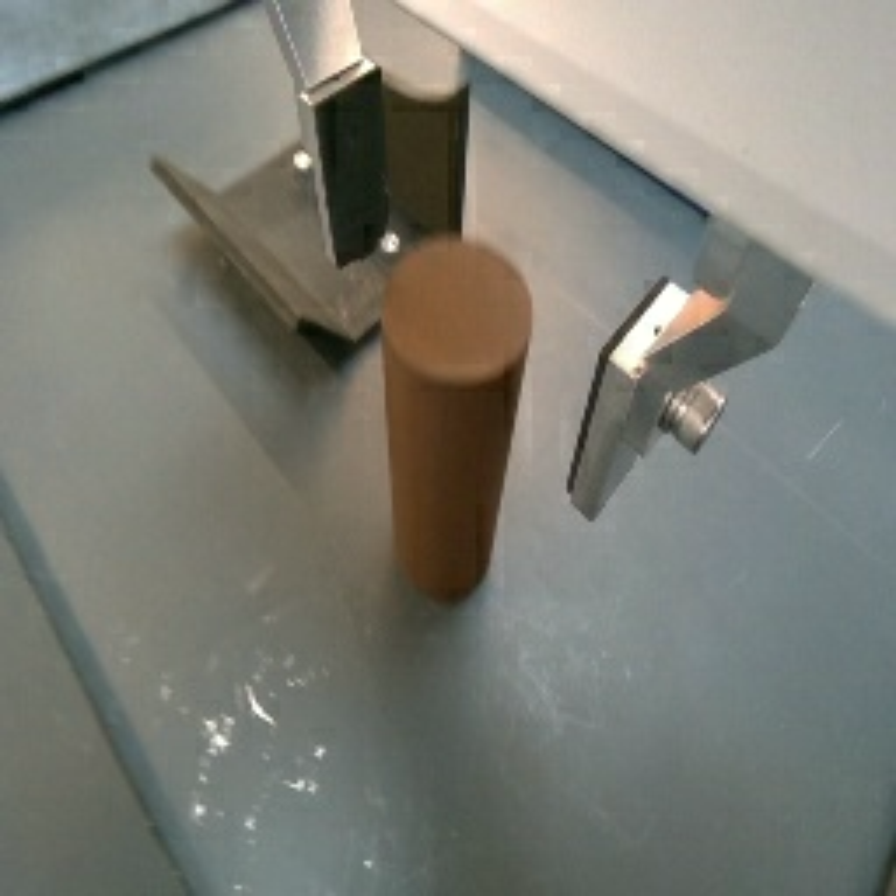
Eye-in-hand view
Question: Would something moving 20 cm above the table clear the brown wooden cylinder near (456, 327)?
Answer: yes

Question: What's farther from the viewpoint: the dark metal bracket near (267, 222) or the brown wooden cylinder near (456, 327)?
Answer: the dark metal bracket

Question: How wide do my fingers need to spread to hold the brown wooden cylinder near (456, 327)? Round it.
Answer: 3 cm

